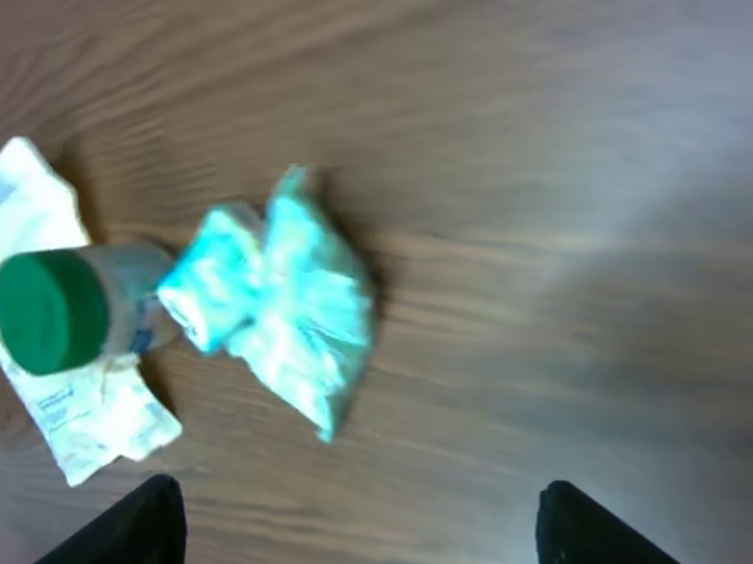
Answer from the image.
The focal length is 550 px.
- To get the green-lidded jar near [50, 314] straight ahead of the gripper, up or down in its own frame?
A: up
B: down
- B: down
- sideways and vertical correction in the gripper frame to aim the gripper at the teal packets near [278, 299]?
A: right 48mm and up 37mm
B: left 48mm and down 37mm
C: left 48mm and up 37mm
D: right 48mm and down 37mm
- B: left 48mm and down 37mm
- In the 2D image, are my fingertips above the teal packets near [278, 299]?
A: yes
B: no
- B: no
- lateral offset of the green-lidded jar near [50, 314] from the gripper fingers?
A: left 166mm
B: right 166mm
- A: left 166mm
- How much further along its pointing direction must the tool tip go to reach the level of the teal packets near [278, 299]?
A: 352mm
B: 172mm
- B: 172mm
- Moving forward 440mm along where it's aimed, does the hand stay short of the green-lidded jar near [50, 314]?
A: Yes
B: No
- B: No
